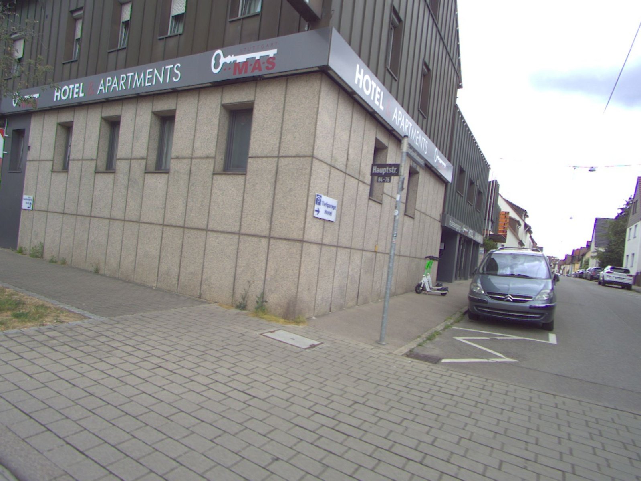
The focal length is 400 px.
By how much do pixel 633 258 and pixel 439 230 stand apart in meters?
41.9

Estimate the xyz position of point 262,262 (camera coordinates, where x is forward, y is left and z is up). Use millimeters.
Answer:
(7187, 1064, -383)

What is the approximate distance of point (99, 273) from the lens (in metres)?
9.64

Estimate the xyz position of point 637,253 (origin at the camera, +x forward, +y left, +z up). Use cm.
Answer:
(4172, -3277, -136)

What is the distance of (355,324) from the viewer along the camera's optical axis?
7.28 m

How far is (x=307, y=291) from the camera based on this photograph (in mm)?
7011

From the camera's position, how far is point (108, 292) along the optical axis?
751 centimetres

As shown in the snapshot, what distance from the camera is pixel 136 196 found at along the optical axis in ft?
29.9

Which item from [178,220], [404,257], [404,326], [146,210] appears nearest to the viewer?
[404,326]

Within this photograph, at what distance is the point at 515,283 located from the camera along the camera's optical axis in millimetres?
8911

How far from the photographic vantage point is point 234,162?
27.0ft

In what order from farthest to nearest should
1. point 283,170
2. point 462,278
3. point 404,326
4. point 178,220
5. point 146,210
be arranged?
point 462,278, point 146,210, point 178,220, point 404,326, point 283,170

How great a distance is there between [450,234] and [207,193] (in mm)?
12962

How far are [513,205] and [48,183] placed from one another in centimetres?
6400

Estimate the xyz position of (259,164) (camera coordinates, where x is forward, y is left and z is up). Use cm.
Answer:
(737, 113, 135)

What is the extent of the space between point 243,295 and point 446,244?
509 inches

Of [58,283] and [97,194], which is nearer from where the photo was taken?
[58,283]

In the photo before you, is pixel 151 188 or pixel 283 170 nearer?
pixel 283 170

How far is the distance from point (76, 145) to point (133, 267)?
13.4 feet

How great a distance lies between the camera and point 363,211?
876 cm

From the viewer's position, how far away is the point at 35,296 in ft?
21.7

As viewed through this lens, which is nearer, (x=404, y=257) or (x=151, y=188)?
(x=151, y=188)

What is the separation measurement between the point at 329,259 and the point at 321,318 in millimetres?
1080
